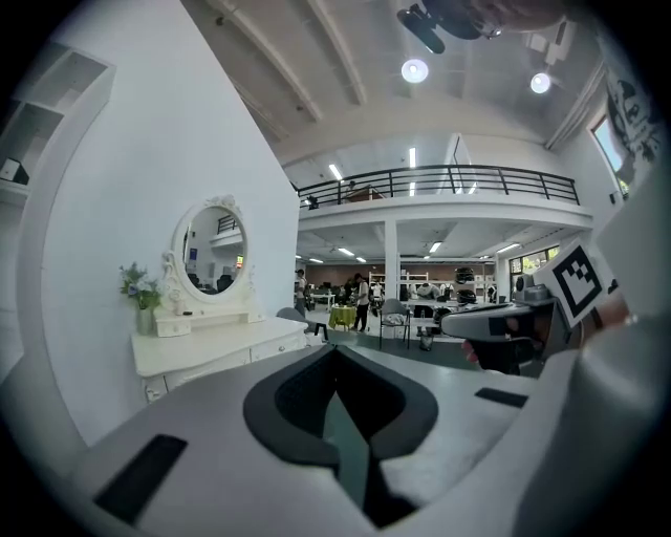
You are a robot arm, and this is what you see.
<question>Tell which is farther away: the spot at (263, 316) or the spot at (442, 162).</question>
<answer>spot at (442, 162)</answer>
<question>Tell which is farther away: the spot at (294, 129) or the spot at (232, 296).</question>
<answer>spot at (294, 129)</answer>
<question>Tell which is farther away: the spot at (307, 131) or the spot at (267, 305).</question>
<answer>spot at (307, 131)</answer>
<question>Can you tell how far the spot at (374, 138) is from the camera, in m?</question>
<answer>3.24</answer>
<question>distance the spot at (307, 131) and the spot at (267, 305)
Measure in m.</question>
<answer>4.98</answer>
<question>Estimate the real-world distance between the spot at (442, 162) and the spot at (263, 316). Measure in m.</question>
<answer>5.90</answer>
